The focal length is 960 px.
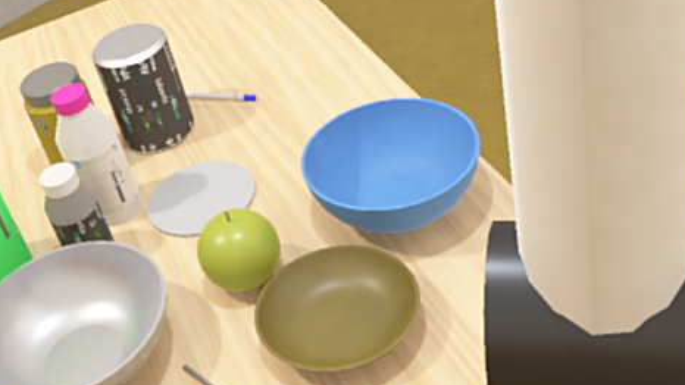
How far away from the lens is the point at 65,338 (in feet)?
2.48

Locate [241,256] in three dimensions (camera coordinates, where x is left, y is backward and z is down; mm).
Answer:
(76, -728, 48)

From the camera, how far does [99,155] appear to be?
0.81m

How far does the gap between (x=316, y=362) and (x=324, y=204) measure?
129 millimetres

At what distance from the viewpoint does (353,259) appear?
74.9 centimetres

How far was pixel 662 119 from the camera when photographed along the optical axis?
343mm

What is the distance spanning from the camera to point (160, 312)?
694 millimetres

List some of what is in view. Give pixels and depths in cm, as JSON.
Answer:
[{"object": "bottle", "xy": [72, 207], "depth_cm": 77.8}, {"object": "bowl", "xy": [65, 328], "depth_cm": 76.4}, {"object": "can", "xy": [143, 87], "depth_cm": 88.4}]

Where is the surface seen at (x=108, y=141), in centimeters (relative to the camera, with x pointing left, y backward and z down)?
(20.2, -81.4, -4.3)

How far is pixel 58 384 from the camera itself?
0.72 meters

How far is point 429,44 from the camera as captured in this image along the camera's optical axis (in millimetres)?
2576

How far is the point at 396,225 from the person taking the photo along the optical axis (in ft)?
2.44
